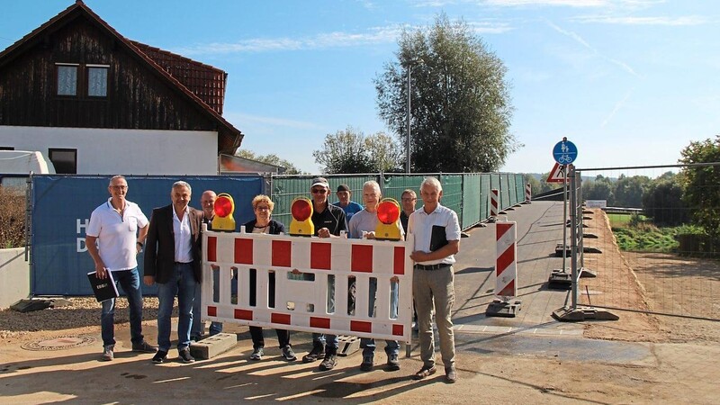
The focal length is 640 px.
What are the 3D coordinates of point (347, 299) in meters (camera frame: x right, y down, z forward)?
(-0.12, 0.97, 6.44)

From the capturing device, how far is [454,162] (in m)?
45.2

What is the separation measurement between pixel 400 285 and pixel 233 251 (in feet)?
6.18

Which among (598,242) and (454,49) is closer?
(598,242)

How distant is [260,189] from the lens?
9617 millimetres

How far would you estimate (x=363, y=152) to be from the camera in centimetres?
5572

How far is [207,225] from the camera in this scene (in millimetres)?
7238

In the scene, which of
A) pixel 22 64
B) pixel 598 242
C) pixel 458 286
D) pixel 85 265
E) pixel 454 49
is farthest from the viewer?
pixel 454 49

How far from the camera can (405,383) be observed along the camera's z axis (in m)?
6.07

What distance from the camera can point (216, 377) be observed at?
6305 mm

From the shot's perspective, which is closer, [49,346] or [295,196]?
[49,346]

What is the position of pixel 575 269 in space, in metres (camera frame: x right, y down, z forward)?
(2.99, 0.93, 8.94)

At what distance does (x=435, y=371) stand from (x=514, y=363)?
98cm

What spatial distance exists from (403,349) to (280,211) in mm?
3491

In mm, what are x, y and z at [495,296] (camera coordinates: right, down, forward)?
(2189, 1520, 10398)

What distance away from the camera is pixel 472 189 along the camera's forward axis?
2458 centimetres

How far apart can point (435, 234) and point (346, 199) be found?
2.31 metres

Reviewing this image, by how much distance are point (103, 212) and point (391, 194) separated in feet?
28.9

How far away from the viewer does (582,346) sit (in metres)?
7.48

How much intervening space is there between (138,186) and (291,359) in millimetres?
4218

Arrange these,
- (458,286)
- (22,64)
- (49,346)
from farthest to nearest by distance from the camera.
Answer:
(22,64) > (458,286) > (49,346)

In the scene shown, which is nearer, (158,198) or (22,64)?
(158,198)

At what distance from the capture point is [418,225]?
6.20 meters
